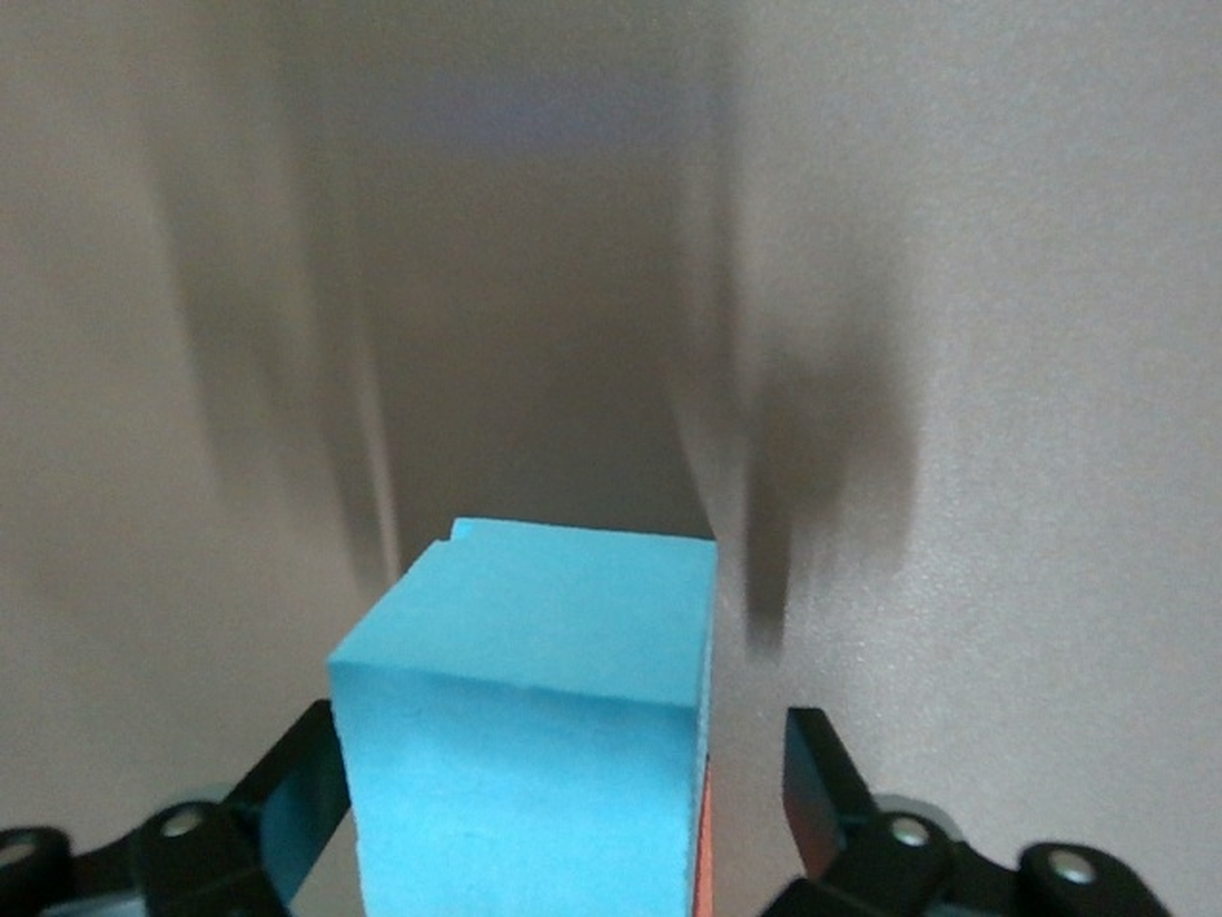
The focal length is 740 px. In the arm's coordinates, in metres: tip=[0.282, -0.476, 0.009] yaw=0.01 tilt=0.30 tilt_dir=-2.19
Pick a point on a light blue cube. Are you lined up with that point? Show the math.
Light blue cube: pixel (537, 747)
Where the gripper would land: (570, 746)
Error right in the image ~ 0.006 m, after correcting for the viewing angle (in raw pixels, the point is left of the landing spot)
Error up in the image ~ 0.033 m
Image right, in the arm's axes = (cos(yaw), sin(yaw)) = (cos(0.01), sin(0.01)) = (1.000, 0.010)
Image up, in the arm's axes = (-sin(yaw), cos(yaw)) = (-0.010, 1.000)
Move = error right * image right + error up * image up = 0.006 * (1.000, 0.010) + 0.033 * (-0.010, 1.000) = (0.006, 0.033) m
Target = tip + move = (0.282, -0.476) + (0.006, 0.033) = (0.288, -0.443) m
Length of the move = sqrt(0.006**2 + 0.033**2) = 0.034 m
Lined up (within 0.02 m)? 0.034 >= 0.02, so no
